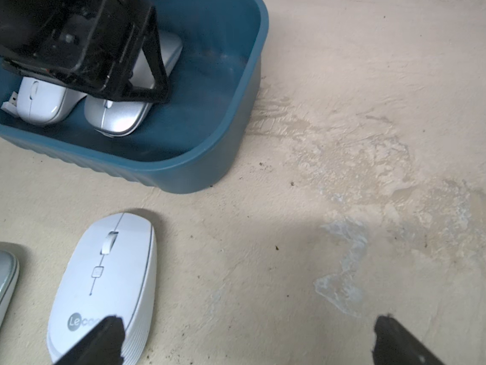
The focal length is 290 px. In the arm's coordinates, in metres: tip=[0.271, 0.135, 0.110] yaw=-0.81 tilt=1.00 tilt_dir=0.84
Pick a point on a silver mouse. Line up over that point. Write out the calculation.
Silver mouse: pixel (119, 119)
Where the gripper would land: (266, 345)
Error right in the picture ≈ -0.123 m
Error up in the picture ≈ 0.158 m
Picture right, in the arm's axes = (cos(yaw), sin(yaw)) = (cos(-0.81), sin(-0.81)) = (0.689, -0.724)
Picture up, in the arm's axes = (-sin(yaw), cos(yaw)) = (0.724, 0.689)
Move = error right × picture right + error up × picture up = -0.123 × (0.689, -0.724) + 0.158 × (0.724, 0.689) = (0.030, 0.198) m
New position = tip + move = (0.271, 0.135) + (0.030, 0.198) = (0.301, 0.333) m
Distance to move = √(0.030² + 0.198²) = 0.200 m
Already lined up (within 0.02 m)? 0.200 ≥ 0.02, so no
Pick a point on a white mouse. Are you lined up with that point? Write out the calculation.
White mouse: pixel (42, 101)
Where the gripper would land: (266, 345)
Error right in the picture ≈ -0.196 m
Error up in the picture ≈ 0.176 m
Picture right, in the arm's axes = (cos(yaw), sin(yaw)) = (cos(-0.81), sin(-0.81)) = (0.689, -0.724)
Picture up, in the arm's axes = (-sin(yaw), cos(yaw)) = (0.724, 0.689)
Move = error right × picture right + error up × picture up = -0.196 × (0.689, -0.724) + 0.176 × (0.724, 0.689) = (-0.008, 0.263) m
New position = tip + move = (0.271, 0.135) + (-0.008, 0.263) = (0.263, 0.398) m
Distance to move = √((-0.008)² + 0.263²) = 0.263 m
Lined up (within 0.02 m)? 0.263 ≥ 0.02, so no
